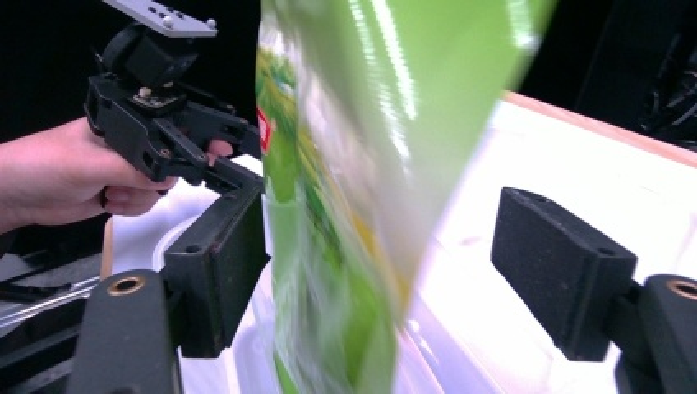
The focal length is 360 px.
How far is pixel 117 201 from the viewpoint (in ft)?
0.863

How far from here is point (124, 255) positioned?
0.311m

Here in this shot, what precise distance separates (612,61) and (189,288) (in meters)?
1.428

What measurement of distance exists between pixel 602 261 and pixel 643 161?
377 millimetres

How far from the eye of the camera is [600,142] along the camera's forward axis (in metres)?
0.393

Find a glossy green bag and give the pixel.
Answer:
[362, 187]

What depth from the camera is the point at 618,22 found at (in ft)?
3.475

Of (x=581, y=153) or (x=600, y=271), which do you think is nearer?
(x=600, y=271)

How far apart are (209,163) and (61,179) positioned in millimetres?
101

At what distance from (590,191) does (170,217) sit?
0.401 meters

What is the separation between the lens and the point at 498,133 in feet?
1.413

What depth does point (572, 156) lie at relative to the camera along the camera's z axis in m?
0.374

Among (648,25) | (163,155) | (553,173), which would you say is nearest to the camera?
(163,155)

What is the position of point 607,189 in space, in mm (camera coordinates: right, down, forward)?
(238, -8, 323)

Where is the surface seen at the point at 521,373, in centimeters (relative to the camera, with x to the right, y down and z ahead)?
(9.9, 10.0, 20.1)

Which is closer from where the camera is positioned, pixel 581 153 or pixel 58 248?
pixel 581 153

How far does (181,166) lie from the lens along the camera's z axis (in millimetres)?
219

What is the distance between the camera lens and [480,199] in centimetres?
32.9
